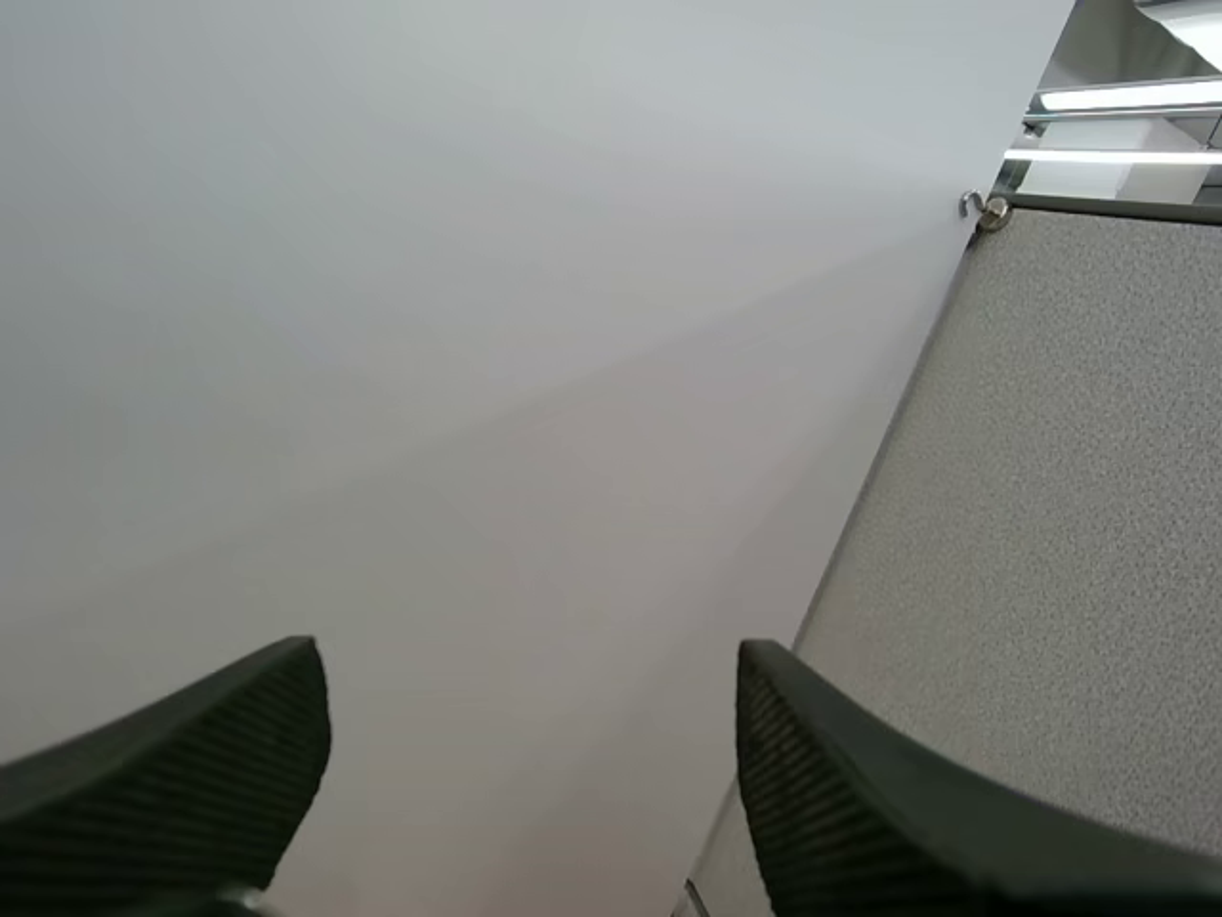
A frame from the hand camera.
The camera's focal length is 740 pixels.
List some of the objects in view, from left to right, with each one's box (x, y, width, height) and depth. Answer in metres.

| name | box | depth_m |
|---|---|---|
| white board | [0, 0, 1069, 917] | 0.401 |
| gray fabric partition panel | [693, 210, 529, 707] | 0.408 |
| fluorescent ceiling light | [1041, 80, 181, 31] | 2.402 |

